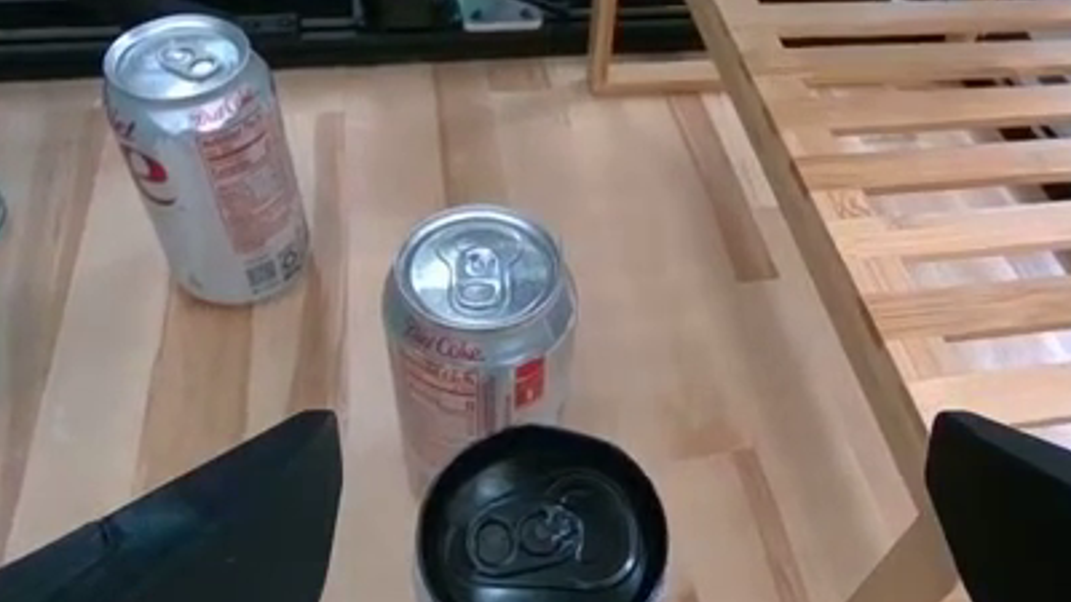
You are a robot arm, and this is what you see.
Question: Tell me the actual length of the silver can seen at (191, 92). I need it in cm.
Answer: 12.8cm

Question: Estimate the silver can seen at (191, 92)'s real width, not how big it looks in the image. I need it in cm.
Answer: 6.1cm

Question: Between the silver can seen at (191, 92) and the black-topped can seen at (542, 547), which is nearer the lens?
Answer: The black-topped can

